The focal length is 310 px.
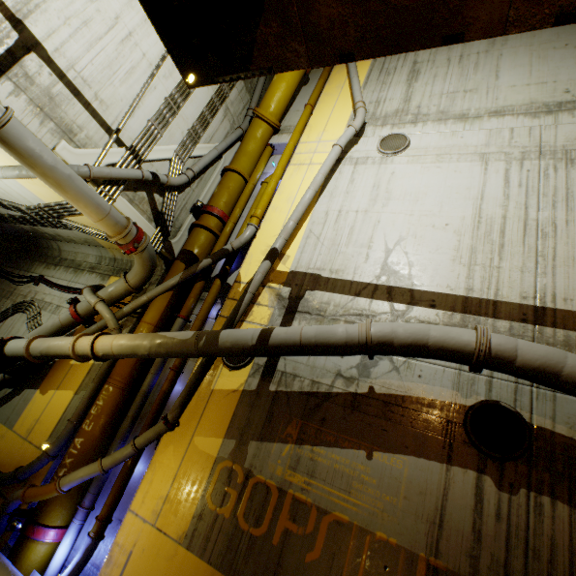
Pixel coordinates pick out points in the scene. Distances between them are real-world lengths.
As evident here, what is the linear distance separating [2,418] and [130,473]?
176 inches

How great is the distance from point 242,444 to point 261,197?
5863 mm

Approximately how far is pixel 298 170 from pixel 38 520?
9.83 meters

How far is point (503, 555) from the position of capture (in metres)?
3.89

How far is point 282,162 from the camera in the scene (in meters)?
8.73

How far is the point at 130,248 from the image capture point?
22.3 feet

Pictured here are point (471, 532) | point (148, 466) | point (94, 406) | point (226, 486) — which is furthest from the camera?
point (94, 406)

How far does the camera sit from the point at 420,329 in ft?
14.5

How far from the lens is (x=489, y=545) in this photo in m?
3.97

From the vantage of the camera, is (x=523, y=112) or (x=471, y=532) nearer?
(x=471, y=532)

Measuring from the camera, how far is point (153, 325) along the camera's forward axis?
7.51 m

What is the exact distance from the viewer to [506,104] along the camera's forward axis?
25.2 ft

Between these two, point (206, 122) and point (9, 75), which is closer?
point (9, 75)

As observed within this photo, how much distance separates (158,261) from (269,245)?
3.27 m

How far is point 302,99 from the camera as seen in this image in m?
10.8

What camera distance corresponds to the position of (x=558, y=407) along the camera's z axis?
4458 millimetres

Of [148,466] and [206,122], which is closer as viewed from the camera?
[148,466]

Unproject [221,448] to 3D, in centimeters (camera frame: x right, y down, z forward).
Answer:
(-124, 299, 569)

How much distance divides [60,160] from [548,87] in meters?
10.8

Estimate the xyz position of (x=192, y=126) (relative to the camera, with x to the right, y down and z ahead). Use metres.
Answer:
(-2.63, -4.43, 8.58)

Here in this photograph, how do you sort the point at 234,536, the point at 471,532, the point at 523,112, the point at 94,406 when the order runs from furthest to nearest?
the point at 523,112 → the point at 94,406 → the point at 234,536 → the point at 471,532

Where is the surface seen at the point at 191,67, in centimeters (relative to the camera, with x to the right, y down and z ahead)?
(-136, -309, 440)

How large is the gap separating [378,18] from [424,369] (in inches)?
190
